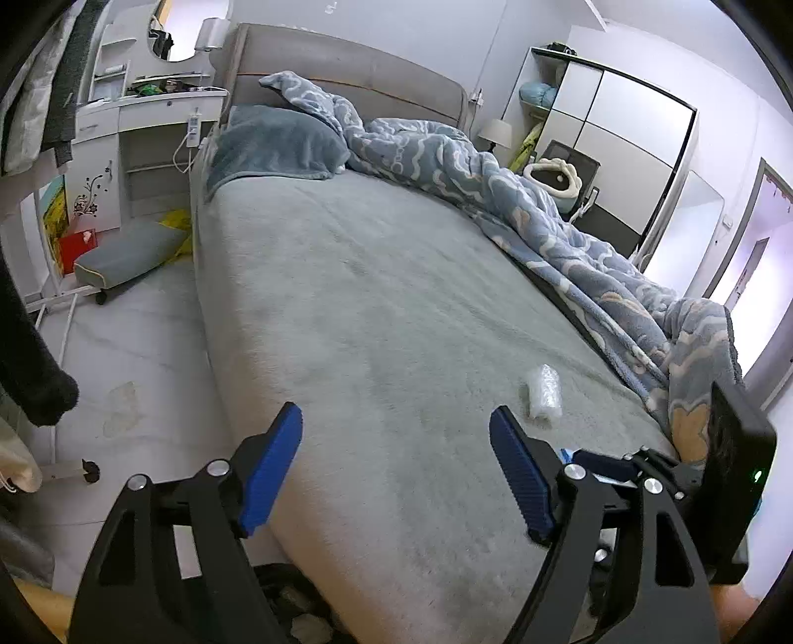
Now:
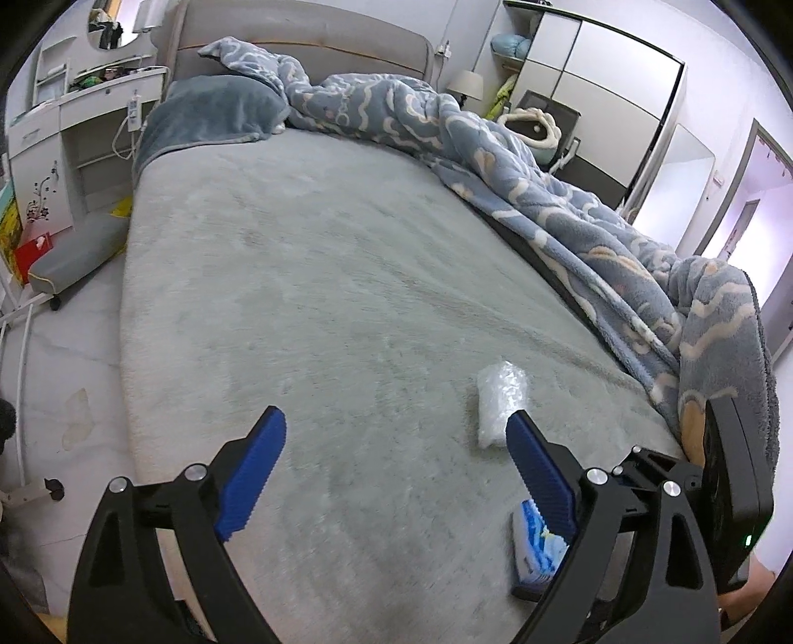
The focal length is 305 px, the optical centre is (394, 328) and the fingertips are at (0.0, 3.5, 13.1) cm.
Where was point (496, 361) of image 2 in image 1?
[538, 365]
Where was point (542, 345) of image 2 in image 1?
[565, 361]
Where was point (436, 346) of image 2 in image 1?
[495, 356]
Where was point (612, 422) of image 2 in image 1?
[615, 418]
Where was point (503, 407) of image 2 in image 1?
[545, 392]
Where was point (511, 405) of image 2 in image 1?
[550, 391]
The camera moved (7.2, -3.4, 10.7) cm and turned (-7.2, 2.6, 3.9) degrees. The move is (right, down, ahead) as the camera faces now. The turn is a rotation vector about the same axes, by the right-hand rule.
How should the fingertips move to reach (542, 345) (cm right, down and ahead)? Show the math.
Same point in image 1: (565, 361)
Lens distortion: too large to triangulate
Depth ≈ 28.7 cm
Right of the camera ≈ 15.3 cm
Down from the camera ≈ 1.7 cm
Offset = (right, down, depth) - fingertips = (15.3, 1.7, 28.7) - (0.0, 3.5, 13.1) = (15.3, -1.8, 15.6) cm
Is that point where the fingertips would close? no
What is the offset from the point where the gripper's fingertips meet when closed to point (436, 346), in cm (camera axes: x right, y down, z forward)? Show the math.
Same point in image 1: (495, 356)
Lens distortion: too large to triangulate
Depth ≈ 24.8 cm
Right of the camera = (x - centre x) * depth / focal length = (436 - 394) * 24.8 / 305 = 3.4 cm
Down from the camera = (y - centre y) * depth / focal length = (346 - 328) * 24.8 / 305 = 1.5 cm
Offset = (right, down, depth) - fingertips = (3.4, 1.5, 24.8) - (0.0, 3.5, 13.1) = (3.4, -2.0, 11.7) cm
Is that point where the fingertips would close? no
